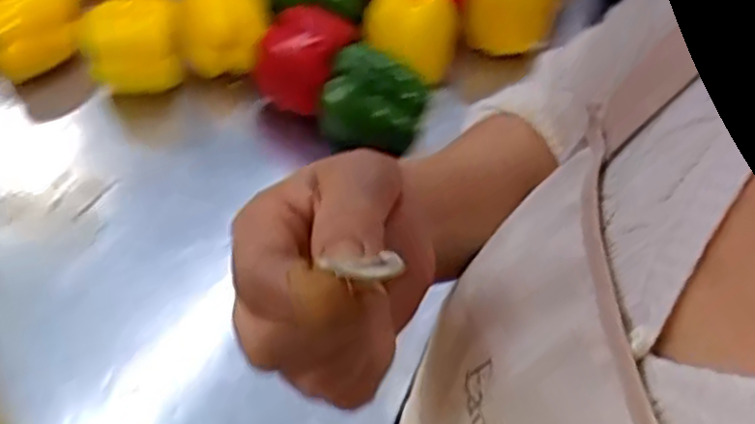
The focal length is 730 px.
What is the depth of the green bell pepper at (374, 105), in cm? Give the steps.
Edge pixels: (362, 43), (362, 147)
Real size: about 10.4 cm
Size in the image = 147 - 43 = 104 px
Distance from the camera = focal length * real size / size in the image = 730 * 10.4 / 104 = 73.0 cm
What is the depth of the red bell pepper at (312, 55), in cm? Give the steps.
Edge pixels: (325, 9), (273, 107)
Real size: about 11.2 cm
Size in the image = sqrt((325 - 273)^2 + (107 - 9)^2) = 111 px
Distance from the camera = focal length * real size / size in the image = 730 * 11.2 / 111 = 73.7 cm
